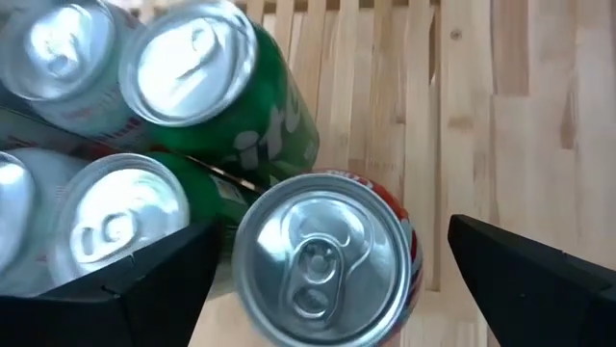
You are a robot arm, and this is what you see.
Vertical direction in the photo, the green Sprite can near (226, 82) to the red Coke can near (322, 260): down.
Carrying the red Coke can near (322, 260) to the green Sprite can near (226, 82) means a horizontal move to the left in the frame.
